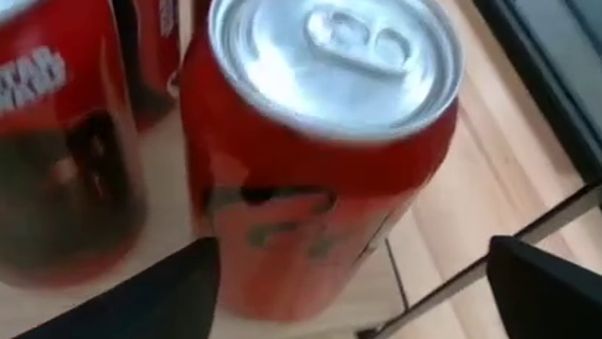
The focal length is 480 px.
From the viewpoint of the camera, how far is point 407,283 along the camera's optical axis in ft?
0.83

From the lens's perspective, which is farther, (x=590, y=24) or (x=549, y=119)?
(x=549, y=119)

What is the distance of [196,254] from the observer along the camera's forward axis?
3.71 inches

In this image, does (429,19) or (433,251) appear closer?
(429,19)

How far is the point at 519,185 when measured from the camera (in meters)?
0.30

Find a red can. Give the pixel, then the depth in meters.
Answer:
[328,125], 0.091 meters

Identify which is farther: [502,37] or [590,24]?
[502,37]

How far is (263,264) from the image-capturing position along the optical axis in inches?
5.33

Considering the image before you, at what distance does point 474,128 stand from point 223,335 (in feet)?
0.74

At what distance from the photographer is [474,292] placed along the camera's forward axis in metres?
0.26

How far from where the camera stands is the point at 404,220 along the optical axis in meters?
0.27

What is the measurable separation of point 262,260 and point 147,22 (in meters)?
0.10

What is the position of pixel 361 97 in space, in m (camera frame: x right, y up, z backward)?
(0.013, 0.015, -0.096)

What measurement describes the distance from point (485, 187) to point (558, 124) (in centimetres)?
8.9

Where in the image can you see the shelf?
(289, 323)

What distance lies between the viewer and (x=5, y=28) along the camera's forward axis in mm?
90

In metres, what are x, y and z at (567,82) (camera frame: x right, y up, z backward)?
(0.199, 0.064, -0.346)

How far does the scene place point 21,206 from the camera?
0.401ft

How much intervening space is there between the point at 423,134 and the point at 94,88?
0.07 meters
